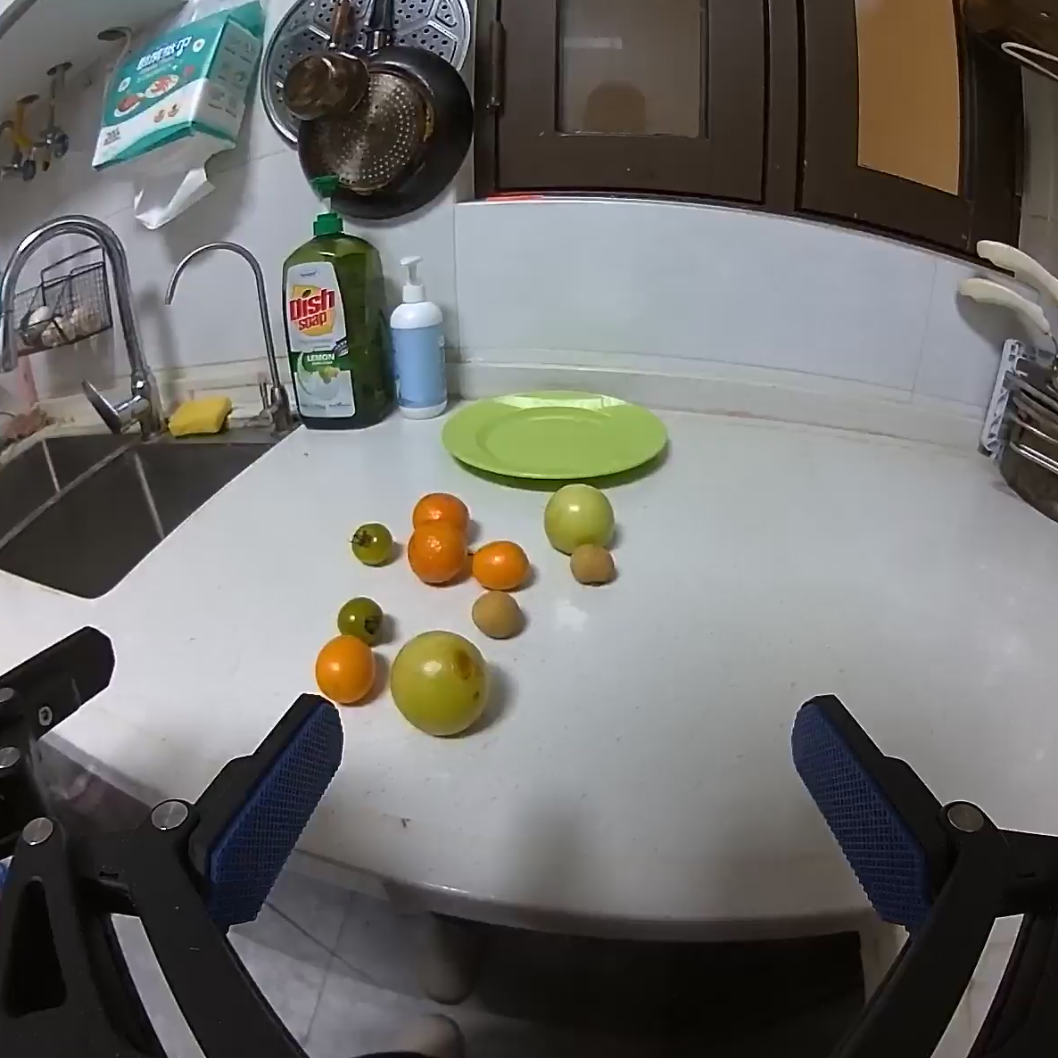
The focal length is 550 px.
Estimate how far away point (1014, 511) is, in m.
0.470
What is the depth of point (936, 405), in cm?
60.2
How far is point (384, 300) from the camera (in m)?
0.573
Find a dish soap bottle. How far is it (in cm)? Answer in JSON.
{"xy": [334, 293], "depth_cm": 50.8}
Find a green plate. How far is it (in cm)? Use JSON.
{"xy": [526, 433], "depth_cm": 56.9}
